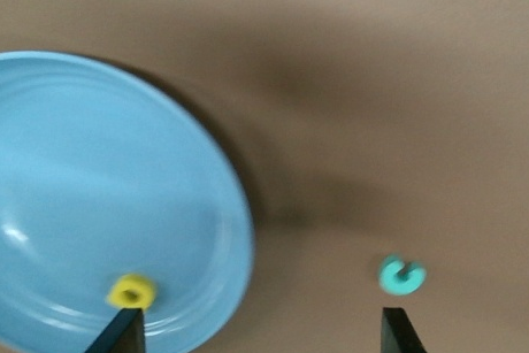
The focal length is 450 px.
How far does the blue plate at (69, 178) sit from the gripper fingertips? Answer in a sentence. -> From the end effector fingertips to the blue plate it is 15.4 centimeters.
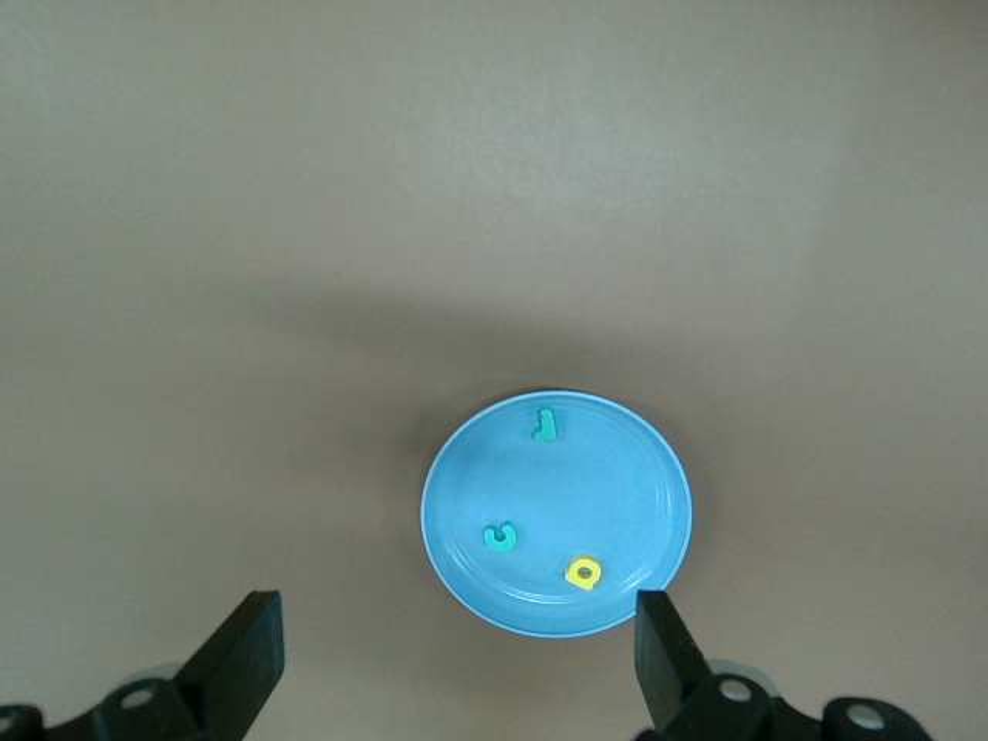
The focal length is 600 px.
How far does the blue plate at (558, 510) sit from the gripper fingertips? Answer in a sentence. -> From the end effector fingertips to the blue plate it is 30.2 centimeters.
